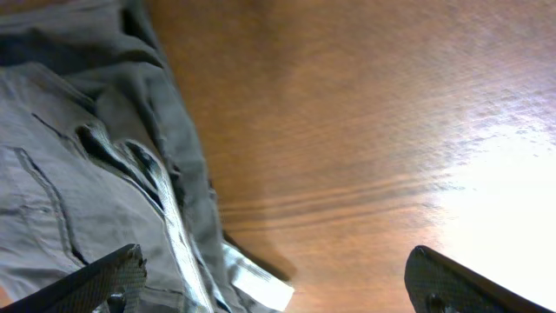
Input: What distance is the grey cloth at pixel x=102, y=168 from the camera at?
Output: about 182 mm
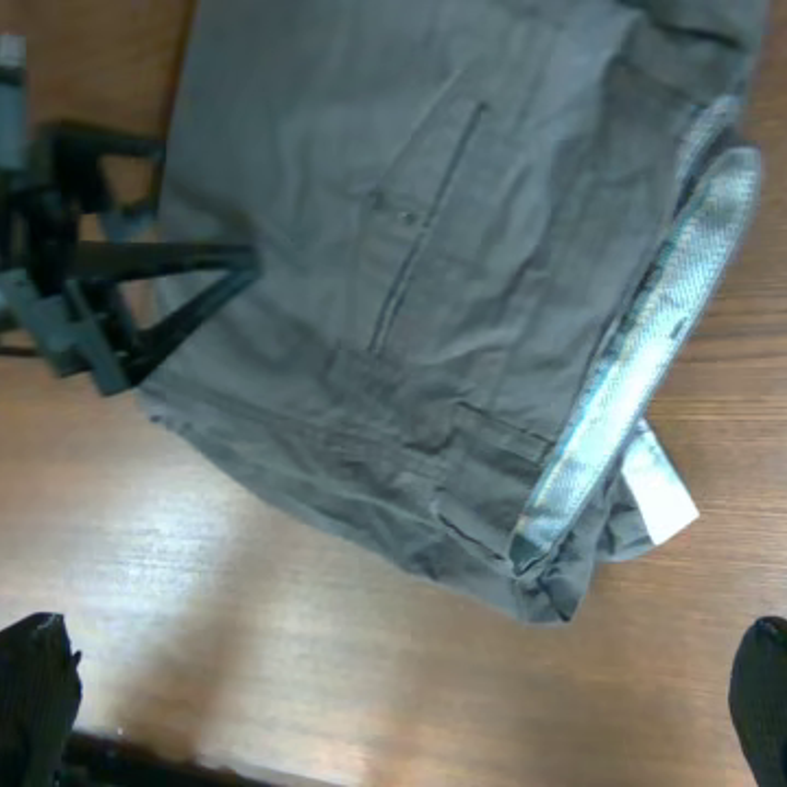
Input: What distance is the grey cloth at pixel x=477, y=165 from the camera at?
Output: about 324 mm
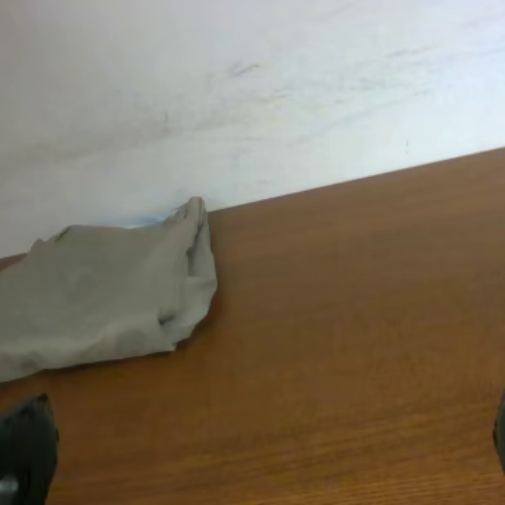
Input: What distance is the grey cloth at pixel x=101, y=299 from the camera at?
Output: about 459 mm
